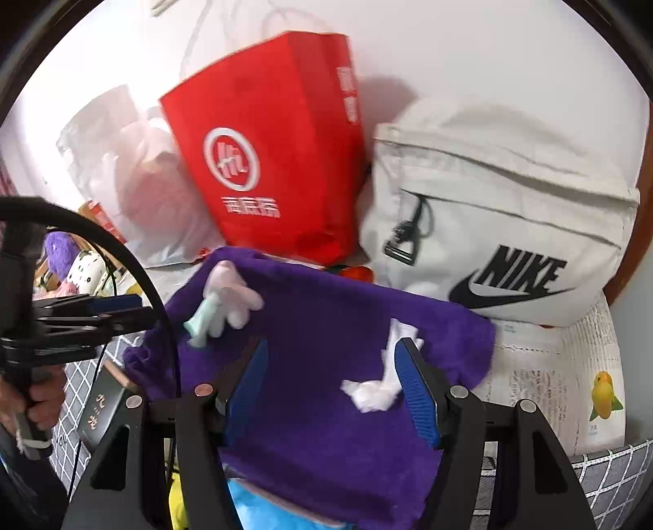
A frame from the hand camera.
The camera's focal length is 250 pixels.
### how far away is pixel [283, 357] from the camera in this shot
about 0.247m

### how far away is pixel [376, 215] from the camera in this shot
about 0.247m

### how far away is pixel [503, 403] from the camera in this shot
about 0.176m

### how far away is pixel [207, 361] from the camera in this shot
about 0.253m

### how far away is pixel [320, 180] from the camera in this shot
about 0.230m

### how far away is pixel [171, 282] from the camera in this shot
about 0.370m

